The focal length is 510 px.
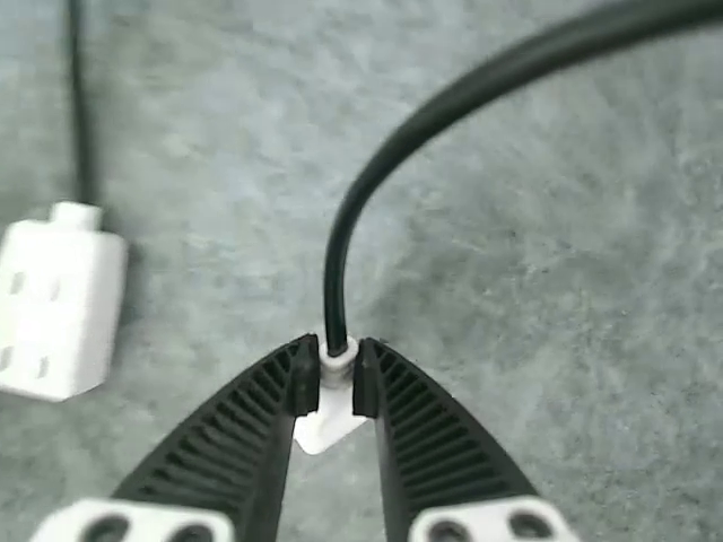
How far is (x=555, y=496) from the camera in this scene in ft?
0.582

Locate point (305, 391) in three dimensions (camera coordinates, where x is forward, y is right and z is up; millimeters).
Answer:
(114, -11, -28)

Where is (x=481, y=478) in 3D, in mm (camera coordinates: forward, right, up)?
(84, 21, -35)

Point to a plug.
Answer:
[325,427]

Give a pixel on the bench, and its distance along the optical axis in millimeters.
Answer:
[565, 294], 168 millimeters

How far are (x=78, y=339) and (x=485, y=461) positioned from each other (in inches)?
5.13

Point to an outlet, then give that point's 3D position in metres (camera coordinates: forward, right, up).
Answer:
[57, 299], at (0.158, -0.092, -0.011)

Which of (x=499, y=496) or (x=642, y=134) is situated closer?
(x=499, y=496)

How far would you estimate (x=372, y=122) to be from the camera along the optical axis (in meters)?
0.164

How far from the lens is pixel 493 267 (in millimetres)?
168

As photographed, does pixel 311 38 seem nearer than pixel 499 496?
No

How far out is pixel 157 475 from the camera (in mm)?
83

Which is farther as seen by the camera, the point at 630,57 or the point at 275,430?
the point at 630,57

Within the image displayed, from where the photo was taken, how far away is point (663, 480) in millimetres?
175

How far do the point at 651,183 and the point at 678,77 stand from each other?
0.033 m

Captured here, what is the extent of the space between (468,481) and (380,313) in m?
0.091

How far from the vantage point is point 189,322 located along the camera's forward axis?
0.176 meters

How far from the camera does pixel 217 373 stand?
17.8cm

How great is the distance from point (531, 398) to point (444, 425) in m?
0.087

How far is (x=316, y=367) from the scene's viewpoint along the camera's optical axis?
0.385ft
